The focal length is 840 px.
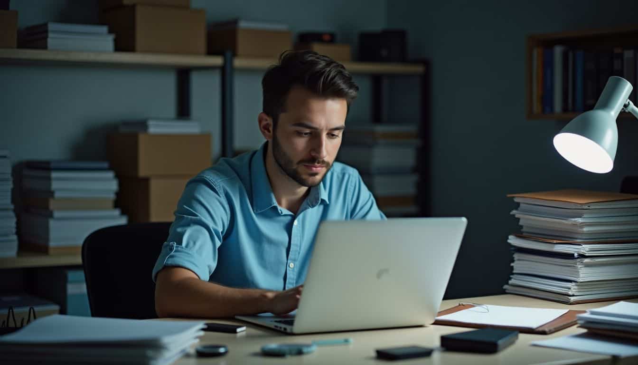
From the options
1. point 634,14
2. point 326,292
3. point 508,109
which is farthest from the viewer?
point 508,109

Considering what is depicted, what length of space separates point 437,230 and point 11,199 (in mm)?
1997

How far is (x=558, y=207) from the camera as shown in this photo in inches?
80.1

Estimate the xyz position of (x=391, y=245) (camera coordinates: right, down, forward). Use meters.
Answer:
(0.13, 0.11, 1.51)

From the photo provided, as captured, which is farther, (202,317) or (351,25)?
(351,25)

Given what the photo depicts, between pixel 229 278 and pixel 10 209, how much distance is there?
1291mm

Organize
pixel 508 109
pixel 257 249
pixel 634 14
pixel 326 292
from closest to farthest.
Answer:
pixel 326 292 < pixel 257 249 < pixel 634 14 < pixel 508 109

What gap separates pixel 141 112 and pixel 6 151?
0.64 meters

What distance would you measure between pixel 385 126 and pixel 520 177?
2.08ft

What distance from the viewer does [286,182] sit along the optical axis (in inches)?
80.6

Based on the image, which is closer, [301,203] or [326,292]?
[326,292]

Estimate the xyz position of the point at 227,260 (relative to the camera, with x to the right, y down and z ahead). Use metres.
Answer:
(-0.22, 0.19, 2.00)

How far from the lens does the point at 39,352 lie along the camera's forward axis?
1.29 m

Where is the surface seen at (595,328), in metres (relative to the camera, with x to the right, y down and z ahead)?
(0.53, 0.28, 1.60)

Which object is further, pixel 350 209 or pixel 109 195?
pixel 109 195

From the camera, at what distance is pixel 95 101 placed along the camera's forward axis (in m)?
3.33

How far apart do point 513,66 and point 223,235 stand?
1788mm

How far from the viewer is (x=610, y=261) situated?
2.02 metres

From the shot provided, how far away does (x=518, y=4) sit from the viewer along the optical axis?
3.34m

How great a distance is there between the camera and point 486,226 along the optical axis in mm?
3527

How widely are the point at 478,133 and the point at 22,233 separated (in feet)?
6.15

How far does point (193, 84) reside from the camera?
11.6 ft

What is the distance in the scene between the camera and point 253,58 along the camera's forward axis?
10.8 ft
